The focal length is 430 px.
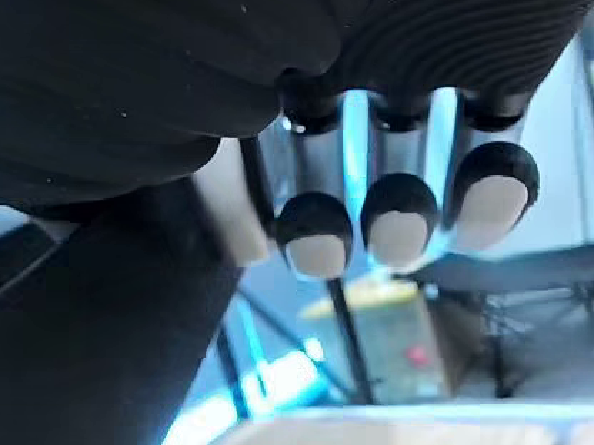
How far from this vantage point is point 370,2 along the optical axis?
0.067 m

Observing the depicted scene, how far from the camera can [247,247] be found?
0.132m

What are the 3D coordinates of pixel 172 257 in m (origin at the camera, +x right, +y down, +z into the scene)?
(-0.035, 0.010, 0.126)

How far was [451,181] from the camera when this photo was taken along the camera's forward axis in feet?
0.335

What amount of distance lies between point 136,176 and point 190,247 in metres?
0.058

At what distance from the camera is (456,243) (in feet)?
0.361

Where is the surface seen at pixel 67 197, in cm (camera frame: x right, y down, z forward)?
(-4.1, -0.4, 8.2)

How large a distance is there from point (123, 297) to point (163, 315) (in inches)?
0.44

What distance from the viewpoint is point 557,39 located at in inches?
2.93

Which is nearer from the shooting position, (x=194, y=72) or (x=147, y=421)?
(x=194, y=72)

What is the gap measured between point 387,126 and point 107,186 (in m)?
0.060

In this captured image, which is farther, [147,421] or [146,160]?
[147,421]

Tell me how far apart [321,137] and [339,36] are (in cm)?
3.5

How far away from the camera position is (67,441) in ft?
0.329

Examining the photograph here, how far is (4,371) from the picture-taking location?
0.340ft

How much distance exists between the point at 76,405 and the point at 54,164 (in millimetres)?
64

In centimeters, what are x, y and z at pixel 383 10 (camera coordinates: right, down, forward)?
(1.4, -3.4, 7.2)

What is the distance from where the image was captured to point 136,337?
11.3cm

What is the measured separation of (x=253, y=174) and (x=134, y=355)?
5.6cm

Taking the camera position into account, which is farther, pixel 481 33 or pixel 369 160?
pixel 369 160

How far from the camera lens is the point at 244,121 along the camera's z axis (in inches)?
2.83
